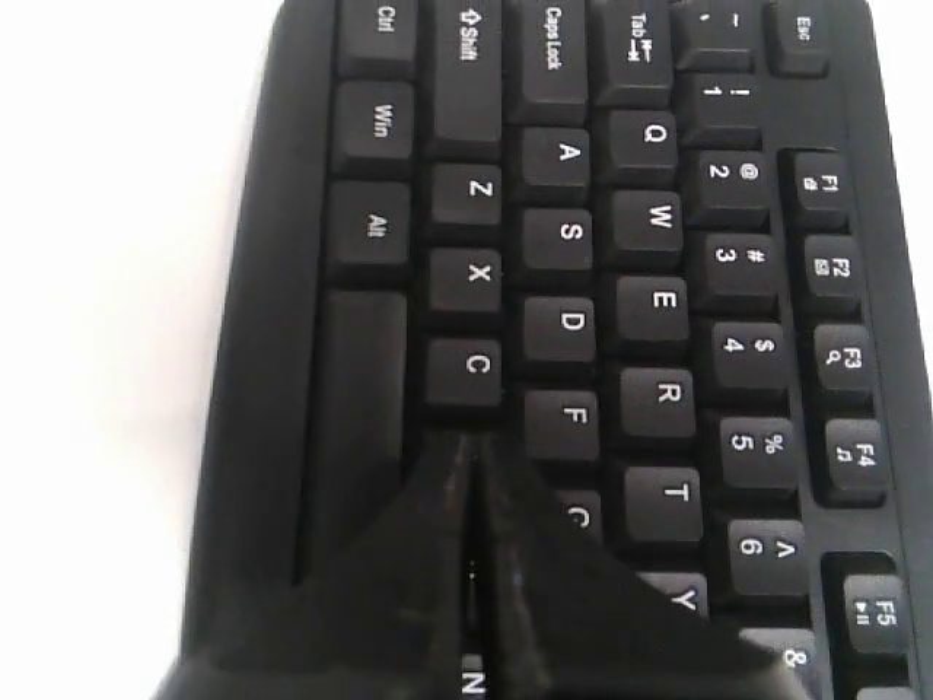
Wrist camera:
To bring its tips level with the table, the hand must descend 2.8 centimetres.
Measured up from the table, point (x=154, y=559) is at 0.0 centimetres.
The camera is 15.2 centimetres above the table.
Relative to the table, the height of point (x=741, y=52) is 1.6 centimetres.
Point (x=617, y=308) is 1.5 centimetres above the table.
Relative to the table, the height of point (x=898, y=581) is 1.7 centimetres.
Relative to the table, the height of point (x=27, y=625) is 0.0 centimetres.
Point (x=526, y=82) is 1.6 centimetres above the table.
